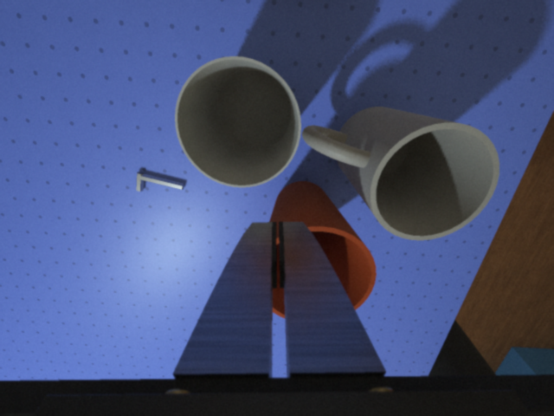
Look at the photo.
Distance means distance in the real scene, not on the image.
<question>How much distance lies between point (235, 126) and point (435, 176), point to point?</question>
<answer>Roughly 160 mm.</answer>
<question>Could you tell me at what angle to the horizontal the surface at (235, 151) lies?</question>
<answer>Roughly 89 deg.</answer>
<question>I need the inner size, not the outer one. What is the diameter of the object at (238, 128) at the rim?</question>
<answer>Roughly 64 mm.</answer>
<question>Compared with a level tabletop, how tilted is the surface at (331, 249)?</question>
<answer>Roughly 84 deg.</answer>
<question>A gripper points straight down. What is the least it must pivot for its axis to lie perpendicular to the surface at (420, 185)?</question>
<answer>Roughly 90 deg.</answer>
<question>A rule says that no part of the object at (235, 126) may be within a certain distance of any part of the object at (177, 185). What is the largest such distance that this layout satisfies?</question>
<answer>Roughly 60 mm.</answer>
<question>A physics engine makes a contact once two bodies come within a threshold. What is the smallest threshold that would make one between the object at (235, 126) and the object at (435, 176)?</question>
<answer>Roughly 5 mm.</answer>
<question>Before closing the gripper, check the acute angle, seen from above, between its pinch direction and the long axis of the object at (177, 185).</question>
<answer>Roughly 15 deg.</answer>
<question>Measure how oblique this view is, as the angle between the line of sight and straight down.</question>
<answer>Roughly 25 deg.</answer>
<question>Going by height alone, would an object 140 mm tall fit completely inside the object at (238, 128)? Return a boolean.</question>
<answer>False</answer>
